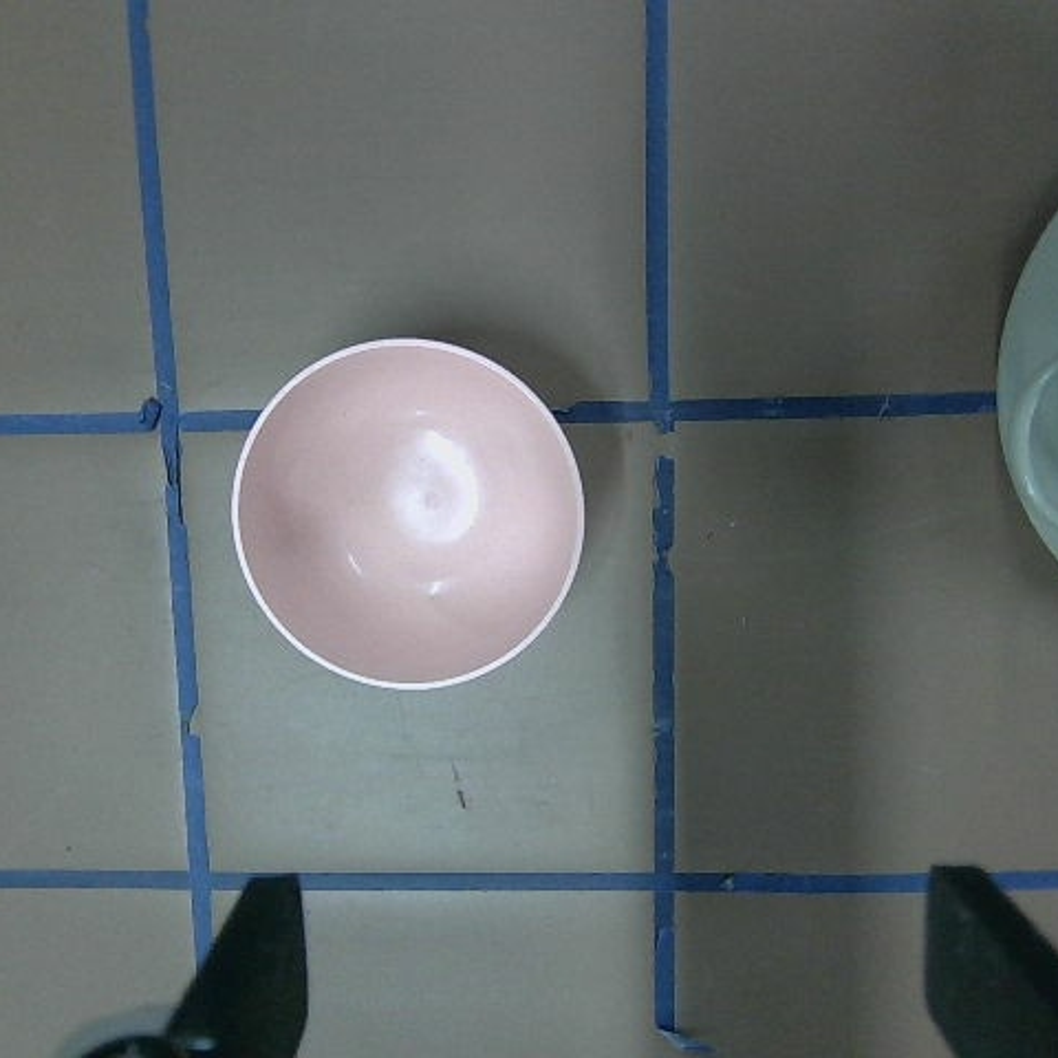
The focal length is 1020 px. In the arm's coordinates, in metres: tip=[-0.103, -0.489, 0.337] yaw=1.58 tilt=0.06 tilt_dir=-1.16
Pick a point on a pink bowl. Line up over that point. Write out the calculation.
Pink bowl: at (408, 512)
Spot straight below the gripper: (592, 560)
Offset right in the picture ≈ -0.088 m
Offset up in the picture ≈ 0.025 m
Picture right, in the arm's axes = (cos(yaw), sin(yaw)) = (cos(1.58), sin(1.58)) = (-0.009, 1.000)
Picture up, in the arm's axes = (-sin(yaw), cos(yaw)) = (-1.000, -0.009)
Move = offset right * picture right + offset up * picture up = -0.088 * (-0.009, 1.000) + 0.025 * (-1.000, -0.009) = (-0.024, -0.088) m
Target = tip + move = (-0.103, -0.489) + (-0.024, -0.088) = (-0.127, -0.577) m
Length of the move = sqrt((-0.024)^2 + (-0.088)^2) = 0.091 m
Already lined up (within 0.02 m)? 0.091 >= 0.02, so no
